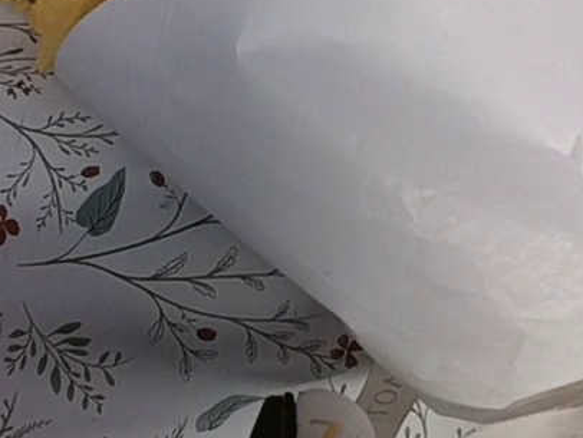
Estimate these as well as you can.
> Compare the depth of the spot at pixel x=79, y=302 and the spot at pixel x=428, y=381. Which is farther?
The spot at pixel x=79, y=302
